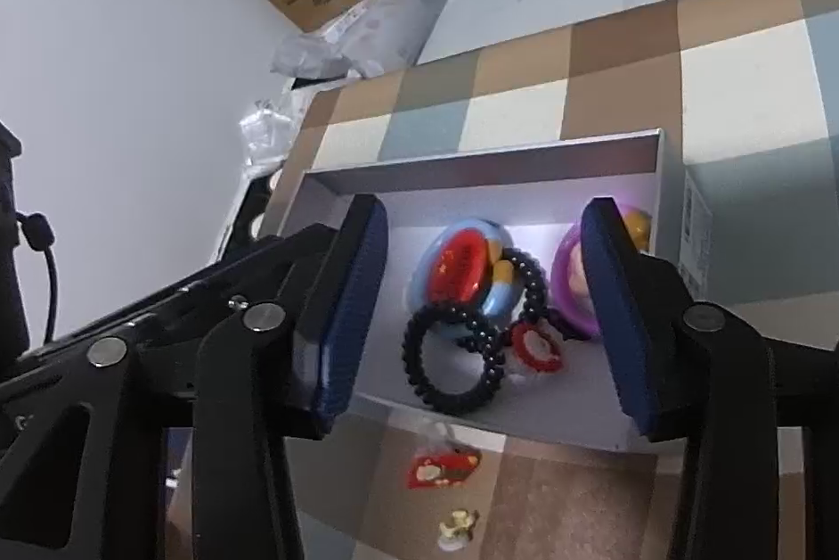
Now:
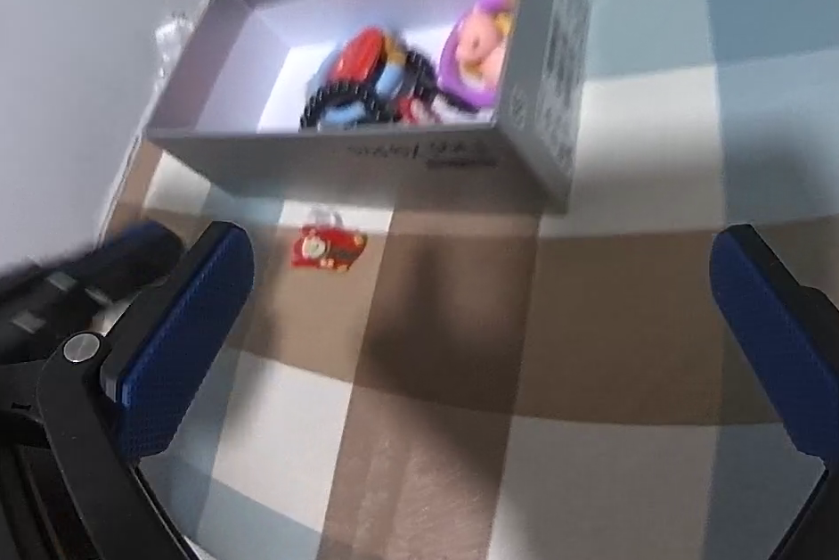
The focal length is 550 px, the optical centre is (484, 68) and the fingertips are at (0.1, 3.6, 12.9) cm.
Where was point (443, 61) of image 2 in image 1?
[555, 277]
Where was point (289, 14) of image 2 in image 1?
[383, 203]
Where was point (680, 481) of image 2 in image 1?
out of view
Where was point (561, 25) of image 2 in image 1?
[687, 271]
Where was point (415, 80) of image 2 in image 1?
[524, 296]
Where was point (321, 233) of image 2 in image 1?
[436, 457]
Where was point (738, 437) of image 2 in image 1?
out of view
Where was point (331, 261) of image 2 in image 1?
[446, 480]
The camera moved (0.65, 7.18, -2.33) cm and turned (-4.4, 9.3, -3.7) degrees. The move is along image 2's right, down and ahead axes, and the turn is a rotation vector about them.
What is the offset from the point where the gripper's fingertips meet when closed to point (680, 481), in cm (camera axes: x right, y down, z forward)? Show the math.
Same point in image 1: out of view, so can't triangulate
Depth ≈ 11.6 cm
Right of the camera ≈ 5.6 cm
Down from the camera ≈ 11.7 cm
From the fingertips = (right, down, depth) - fingertips = (5.6, 11.7, 11.6) - (0.1, 3.6, 12.9) = (5.5, 8.1, -1.3) cm
Would closing now pinch that exact spot? no
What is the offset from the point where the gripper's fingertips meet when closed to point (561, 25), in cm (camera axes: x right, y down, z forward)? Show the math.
Same point in image 1: (687, 271)
Lens distortion: too large to triangulate
Depth ≈ 19.8 cm
Right of the camera = (x - centre x) × depth / focal length = (561 - 484) × 19.8 / 550 = 2.8 cm
Down from the camera = (y - centre y) × depth / focal length = (25 - 68) × 19.8 / 550 = -1.5 cm
From the fingertips = (right, down, depth) - fingertips = (2.8, -1.5, 19.8) - (0.1, 3.6, 12.9) = (2.7, -5.1, 6.9) cm
Would closing now pinch that exact spot? no
